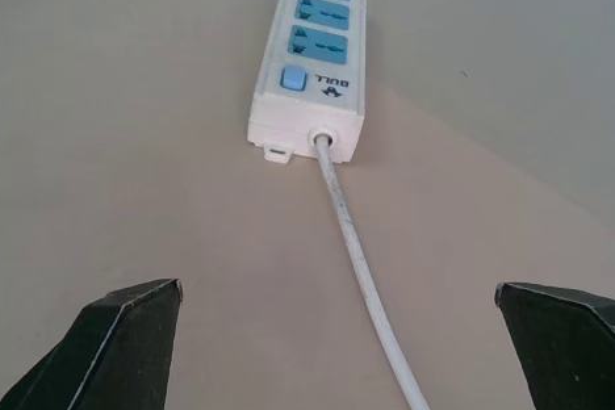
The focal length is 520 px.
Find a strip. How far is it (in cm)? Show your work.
Location: (313, 54)
Edges: (264, 57), (364, 75)
Size in the image = sqrt((364 - 264)**2 + (75 - 57)**2) = 102 px
Real size ~ 5.5 cm
Distance = focal length * real size / size in the image = 520 * 5.5 / 102 = 28.0 cm
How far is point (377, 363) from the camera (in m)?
0.218
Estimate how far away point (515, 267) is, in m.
0.268
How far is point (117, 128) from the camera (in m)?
0.274
